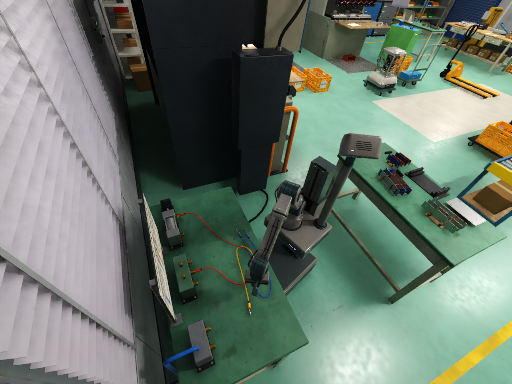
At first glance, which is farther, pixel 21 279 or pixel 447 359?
pixel 447 359

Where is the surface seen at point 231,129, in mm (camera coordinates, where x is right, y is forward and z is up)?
(-258, 2499, 659)

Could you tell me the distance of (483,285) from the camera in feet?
7.475

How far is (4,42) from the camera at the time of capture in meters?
0.515

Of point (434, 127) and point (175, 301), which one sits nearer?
point (175, 301)

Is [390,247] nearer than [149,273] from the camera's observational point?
No

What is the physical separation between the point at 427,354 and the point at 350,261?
2.828 ft

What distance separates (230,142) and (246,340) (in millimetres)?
1958

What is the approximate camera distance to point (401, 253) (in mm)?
2453

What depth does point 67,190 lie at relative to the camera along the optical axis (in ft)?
2.120

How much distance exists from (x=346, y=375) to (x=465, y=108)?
5924 mm

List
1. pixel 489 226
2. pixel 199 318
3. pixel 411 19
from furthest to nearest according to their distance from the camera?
pixel 411 19
pixel 489 226
pixel 199 318

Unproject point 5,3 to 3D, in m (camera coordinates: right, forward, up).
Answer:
(-0.605, 0.573, 0.456)

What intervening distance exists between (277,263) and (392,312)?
1086 mm

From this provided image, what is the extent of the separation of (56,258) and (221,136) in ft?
6.985

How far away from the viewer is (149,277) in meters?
1.815

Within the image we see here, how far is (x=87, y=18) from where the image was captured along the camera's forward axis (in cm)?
221.7

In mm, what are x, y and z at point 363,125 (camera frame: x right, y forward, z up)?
(1909, 4207, 1181)

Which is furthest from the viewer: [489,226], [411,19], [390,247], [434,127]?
[411,19]

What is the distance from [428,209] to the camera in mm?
1755

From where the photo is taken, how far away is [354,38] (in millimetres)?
6508

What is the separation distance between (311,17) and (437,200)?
6.783 metres

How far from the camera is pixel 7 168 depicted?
0.419 m
